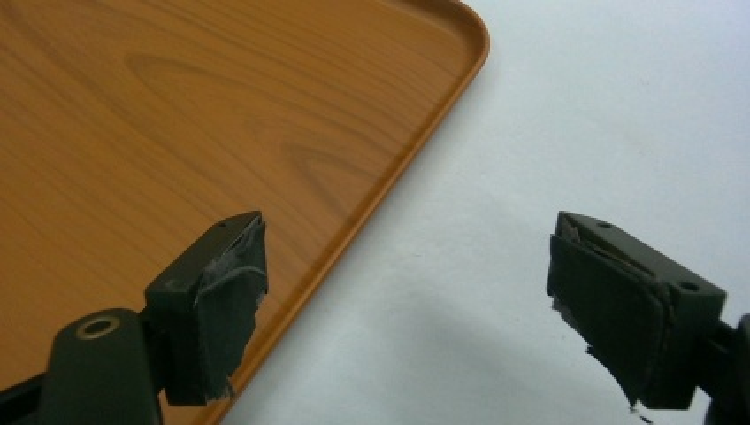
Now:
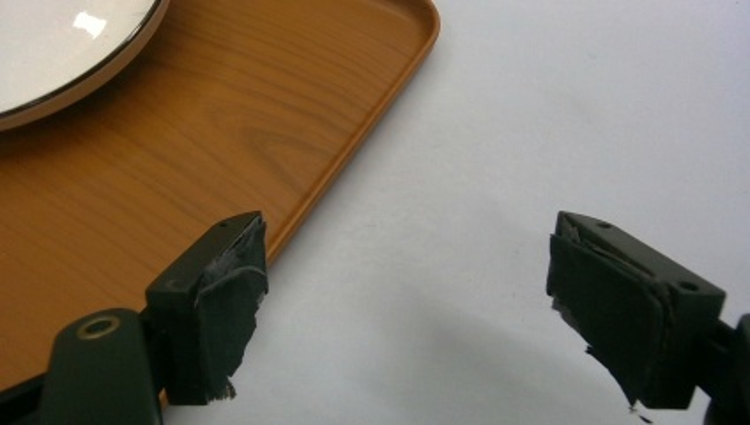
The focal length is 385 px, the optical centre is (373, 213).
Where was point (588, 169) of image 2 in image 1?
[641, 206]
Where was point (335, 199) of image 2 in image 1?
[378, 224]
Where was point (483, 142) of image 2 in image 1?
[532, 171]
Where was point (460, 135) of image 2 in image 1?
[509, 162]
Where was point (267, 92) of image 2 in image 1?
[310, 106]
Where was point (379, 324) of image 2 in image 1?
[424, 364]
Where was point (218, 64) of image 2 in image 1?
[259, 73]
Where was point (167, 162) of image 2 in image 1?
[204, 175]
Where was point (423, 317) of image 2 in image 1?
[470, 358]
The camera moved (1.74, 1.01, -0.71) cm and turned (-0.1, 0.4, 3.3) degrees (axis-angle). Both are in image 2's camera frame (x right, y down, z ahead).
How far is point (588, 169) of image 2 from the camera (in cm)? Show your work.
In image 1: (641, 206)
Lens distortion: small
Corrected for the turn = (641, 206) rotated by (0.1, -0.4, -3.3) degrees = (636, 190)
Disparity in x = 636 − 588 = 48 px
Pixels from centre = 636 − 373 = 263 px
Depth = (focal length × move right − pixels from centre × move ahead) / disparity = (385 × 1.74 − 263 × (-0.71)) / 48 = (669.9 − (-186.73)) / 48 = 856.63 / 48 = 17.8 cm
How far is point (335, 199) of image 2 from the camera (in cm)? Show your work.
In image 1: (378, 224)
Lens distortion: small
Corrected for the turn = (378, 224) rotated by (0.1, -0.4, -3.3) degrees = (376, 223)
Disparity in x = 376 − 335 = 41 px
Pixels from centre = 376 − 373 = 3 px
Depth = (focal length × move right − pixels from centre × move ahead) / disparity = (385 × 1.74 − 3 × (-0.71)) / 41 = (669.9 − (-2.13)) / 41 = 672.03 / 41 = 16.4 cm
